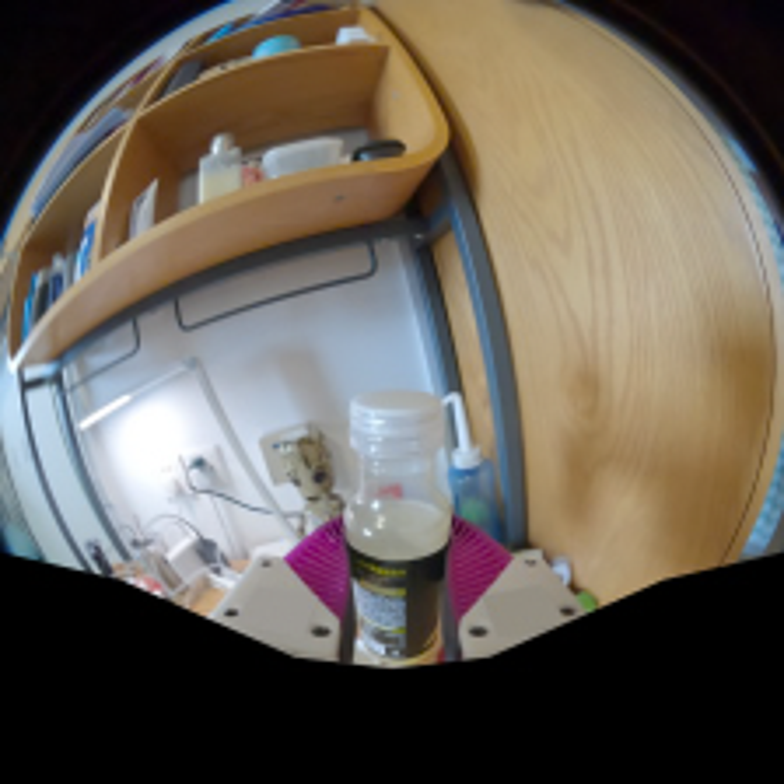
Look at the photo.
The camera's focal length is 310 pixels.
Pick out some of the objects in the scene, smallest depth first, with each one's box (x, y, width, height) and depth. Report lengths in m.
- white plastic container: [262, 136, 81, 42], 0.227 m
- blue wash bottle: [444, 392, 60, 154], 0.383 m
- white power adapter: [164, 536, 42, 45], 0.385 m

